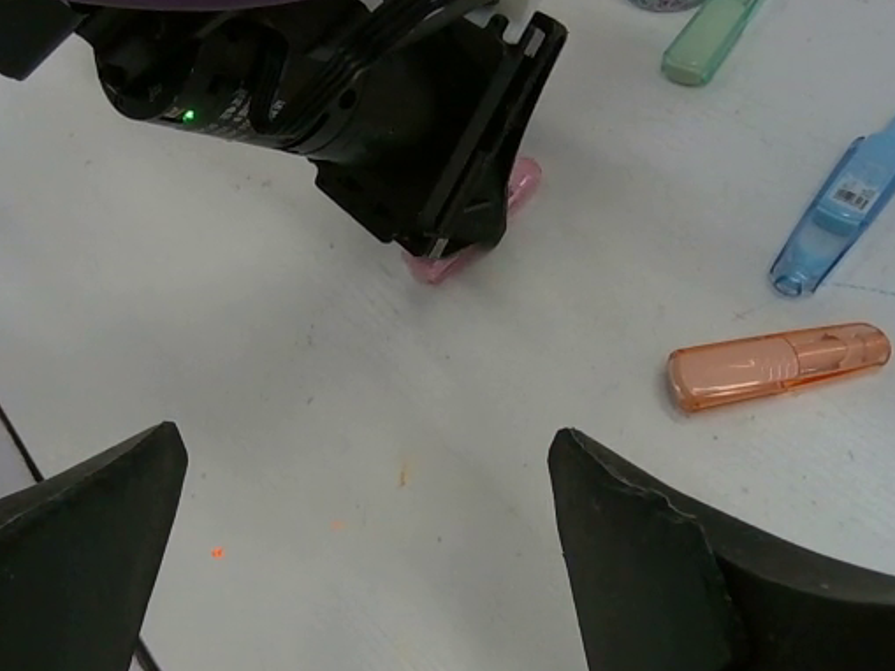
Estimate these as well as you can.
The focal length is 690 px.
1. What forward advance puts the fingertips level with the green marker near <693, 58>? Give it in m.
The green marker near <693, 58> is 0.259 m ahead.
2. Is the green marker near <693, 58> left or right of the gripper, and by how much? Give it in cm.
Best guess: 15.6 cm right.
